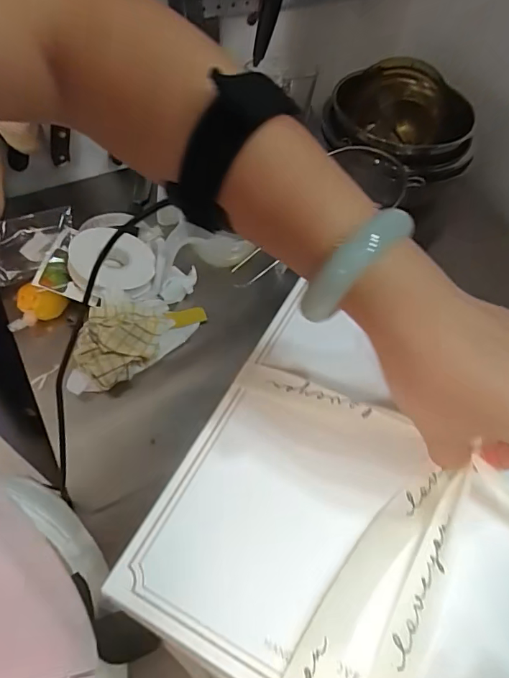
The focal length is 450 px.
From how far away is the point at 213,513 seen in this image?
0.840ft

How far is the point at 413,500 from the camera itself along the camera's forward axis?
0.843 ft

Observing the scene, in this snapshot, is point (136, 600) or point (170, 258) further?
point (170, 258)

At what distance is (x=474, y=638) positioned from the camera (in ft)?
0.726

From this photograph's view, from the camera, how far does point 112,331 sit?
1.854 ft

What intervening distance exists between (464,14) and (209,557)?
1065mm

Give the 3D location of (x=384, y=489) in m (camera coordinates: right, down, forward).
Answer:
(0.074, 0.086, 0.259)

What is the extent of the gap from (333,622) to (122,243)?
583mm

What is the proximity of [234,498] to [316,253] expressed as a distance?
0.495 ft

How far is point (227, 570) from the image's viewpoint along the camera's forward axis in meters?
0.240

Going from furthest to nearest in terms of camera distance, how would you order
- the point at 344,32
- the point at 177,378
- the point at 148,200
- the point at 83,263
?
the point at 177,378 → the point at 344,32 → the point at 148,200 → the point at 83,263

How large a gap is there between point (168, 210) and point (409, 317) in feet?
2.130

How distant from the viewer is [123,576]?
0.231 metres

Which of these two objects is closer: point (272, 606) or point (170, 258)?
point (272, 606)

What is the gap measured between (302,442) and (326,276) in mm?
123

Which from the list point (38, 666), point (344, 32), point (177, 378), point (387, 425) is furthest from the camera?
point (177, 378)

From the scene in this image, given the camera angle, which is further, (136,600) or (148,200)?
(148,200)

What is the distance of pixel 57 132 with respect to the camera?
2.502 ft

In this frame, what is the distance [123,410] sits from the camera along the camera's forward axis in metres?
1.154

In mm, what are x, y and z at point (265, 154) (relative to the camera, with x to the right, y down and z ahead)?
(5, -78, 192)

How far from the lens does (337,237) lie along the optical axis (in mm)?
190

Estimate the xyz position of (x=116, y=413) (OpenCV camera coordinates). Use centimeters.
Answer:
(-35.4, 19.0, 115.8)

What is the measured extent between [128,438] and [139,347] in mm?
661
